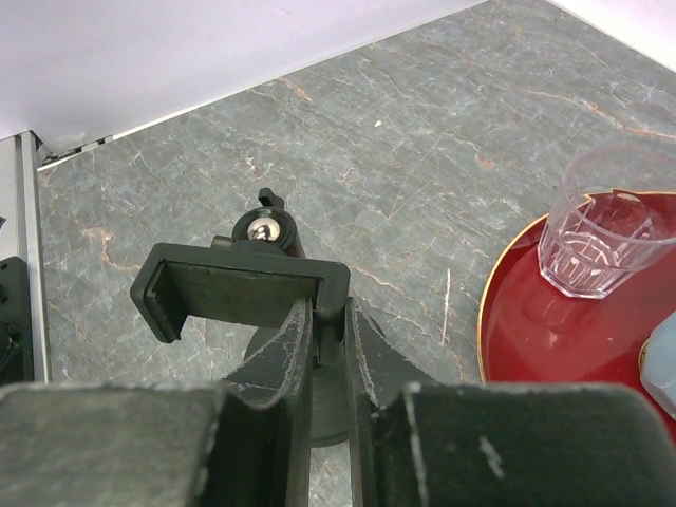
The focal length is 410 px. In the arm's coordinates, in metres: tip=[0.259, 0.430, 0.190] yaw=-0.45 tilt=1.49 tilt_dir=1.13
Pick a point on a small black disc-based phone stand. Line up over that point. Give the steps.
Small black disc-based phone stand: at (239, 287)
Where the gripper would land: (330, 311)
Offset right in the picture ≈ -0.033 m
Offset up in the picture ≈ 0.009 m
Picture right, in the arm's axes = (cos(yaw), sin(yaw)) = (cos(-0.45), sin(-0.45)) = (0.900, -0.435)
Picture up, in the arm's axes = (-sin(yaw), cos(yaw)) = (0.435, 0.900)
Move = offset right × picture right + offset up × picture up = -0.033 × (0.900, -0.435) + 0.009 × (0.435, 0.900) = (-0.026, 0.022) m
Target = tip + move = (0.259, 0.430) + (-0.026, 0.022) = (0.233, 0.452) m
Distance to move = √((-0.026)² + 0.022²) = 0.034 m
Lined up before moving (within 0.02 m)? 0.034 ≥ 0.02, so no
